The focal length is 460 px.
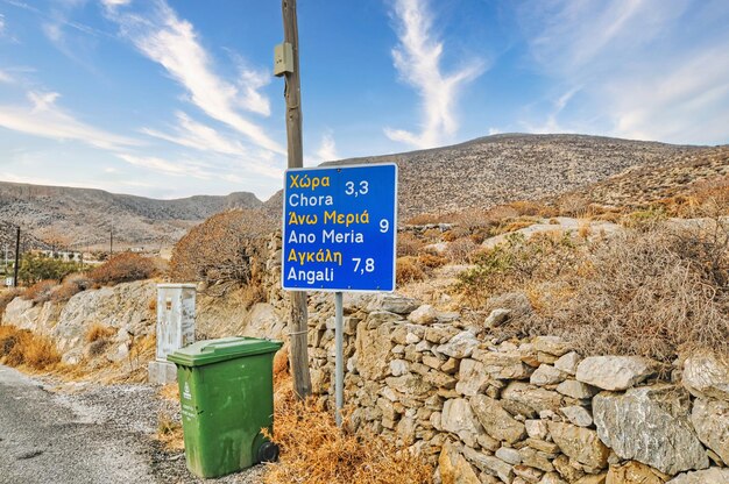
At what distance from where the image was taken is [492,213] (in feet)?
57.1

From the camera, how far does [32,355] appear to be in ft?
40.7

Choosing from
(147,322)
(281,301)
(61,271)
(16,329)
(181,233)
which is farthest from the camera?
(181,233)

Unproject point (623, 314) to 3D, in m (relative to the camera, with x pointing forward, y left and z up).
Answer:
(3.14, -1.78, -0.50)

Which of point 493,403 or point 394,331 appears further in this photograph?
point 394,331

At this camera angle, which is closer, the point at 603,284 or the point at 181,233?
the point at 603,284

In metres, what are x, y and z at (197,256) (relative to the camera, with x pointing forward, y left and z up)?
(11.56, 4.22, -0.37)

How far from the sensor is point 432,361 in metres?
3.90

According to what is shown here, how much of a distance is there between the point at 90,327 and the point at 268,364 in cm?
996

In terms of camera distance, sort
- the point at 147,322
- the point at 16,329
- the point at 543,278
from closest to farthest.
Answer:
the point at 543,278 < the point at 147,322 < the point at 16,329

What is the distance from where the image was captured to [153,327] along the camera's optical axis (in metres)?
11.5

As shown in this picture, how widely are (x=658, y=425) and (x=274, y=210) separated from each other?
37639 mm

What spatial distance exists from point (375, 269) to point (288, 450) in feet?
7.47

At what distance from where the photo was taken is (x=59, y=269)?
29.2 meters

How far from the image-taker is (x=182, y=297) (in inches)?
352

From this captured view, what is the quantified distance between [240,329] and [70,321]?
6.93 metres

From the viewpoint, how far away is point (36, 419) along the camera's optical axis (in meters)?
6.84

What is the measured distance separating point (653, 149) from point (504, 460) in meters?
51.5

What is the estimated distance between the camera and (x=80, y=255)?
4578cm

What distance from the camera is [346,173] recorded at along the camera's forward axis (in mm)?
4164

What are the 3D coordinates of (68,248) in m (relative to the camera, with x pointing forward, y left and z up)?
(68.69, 44.51, -0.96)

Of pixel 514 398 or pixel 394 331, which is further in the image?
pixel 394 331

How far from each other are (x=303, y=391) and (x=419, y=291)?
2.03 metres
